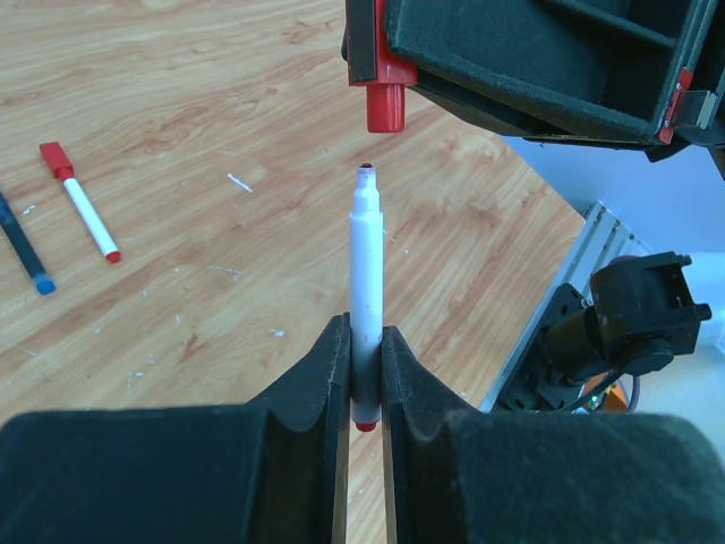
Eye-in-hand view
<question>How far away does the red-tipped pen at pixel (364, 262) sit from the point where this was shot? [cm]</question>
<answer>11.7 cm</answer>
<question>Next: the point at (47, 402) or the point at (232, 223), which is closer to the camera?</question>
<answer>the point at (47, 402)</answer>
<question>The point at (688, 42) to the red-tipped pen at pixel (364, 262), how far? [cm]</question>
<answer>10.1 cm</answer>
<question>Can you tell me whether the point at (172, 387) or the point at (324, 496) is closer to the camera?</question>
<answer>the point at (324, 496)</answer>
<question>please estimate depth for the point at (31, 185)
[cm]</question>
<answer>31.5 cm</answer>
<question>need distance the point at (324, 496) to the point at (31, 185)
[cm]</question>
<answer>35.3 cm</answer>
